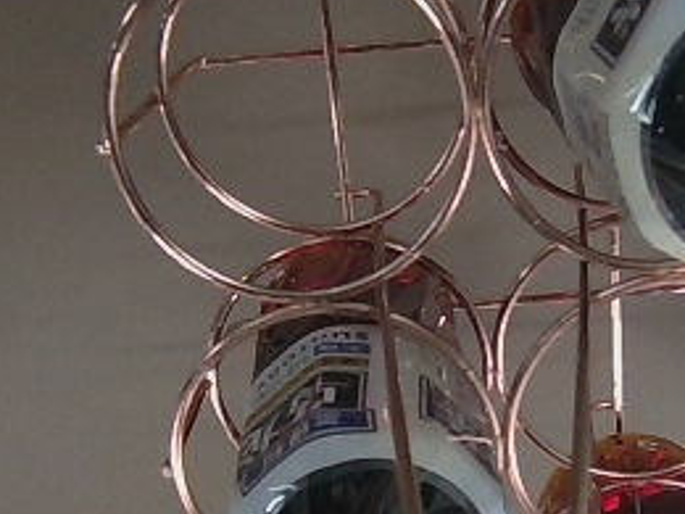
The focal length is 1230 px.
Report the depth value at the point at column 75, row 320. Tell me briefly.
Measured from the camera, the point at column 75, row 320 is 53.3 centimeters away.
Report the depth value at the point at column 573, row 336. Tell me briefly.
Measured from the camera, the point at column 573, row 336 is 52.2 centimeters away.
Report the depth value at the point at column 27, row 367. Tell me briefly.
Measured from the camera, the point at column 27, row 367 is 54.1 centimeters away.
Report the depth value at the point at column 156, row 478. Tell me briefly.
Measured from the camera, the point at column 156, row 478 is 55.5 centimeters away.
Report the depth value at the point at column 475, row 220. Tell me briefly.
Measured from the camera, the point at column 475, row 220 is 50.9 centimeters away.
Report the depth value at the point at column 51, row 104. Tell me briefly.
Measured from the camera, the point at column 51, row 104 is 50.4 centimeters away.
